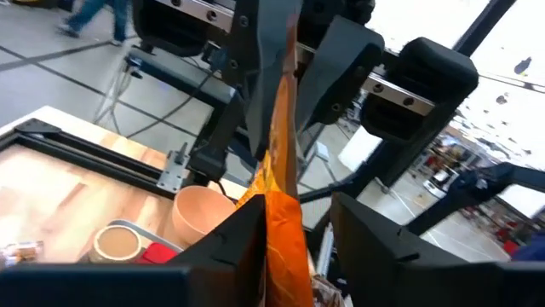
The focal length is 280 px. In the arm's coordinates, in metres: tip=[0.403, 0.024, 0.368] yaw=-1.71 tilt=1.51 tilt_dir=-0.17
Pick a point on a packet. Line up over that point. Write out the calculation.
Packet: pixel (281, 223)
Spot straight below the gripper: below the image
Offset right in the image ≈ -0.012 m
Offset up in the image ≈ -0.023 m (measured in the arm's xy plane; from this camera angle, the point appears above the landing spot)
Image right, in the arm's axes = (cos(yaw), sin(yaw)) = (cos(-1.71), sin(-1.71)) = (-0.139, -0.990)
Image up, in the arm's axes = (-sin(yaw), cos(yaw)) = (0.990, -0.139)
Move = offset right × image right + offset up × image up = -0.012 × (-0.139, -0.990) + (-0.023) × (0.990, -0.139) = (-0.021, 0.015) m
Target = tip + move = (0.403, 0.024) + (-0.021, 0.015) = (0.382, 0.039) m
Length of the move = √((-0.021)² + 0.015²) = 0.026 m
Lined up already (within 0.02 m)? 0.026 ≥ 0.02, so no
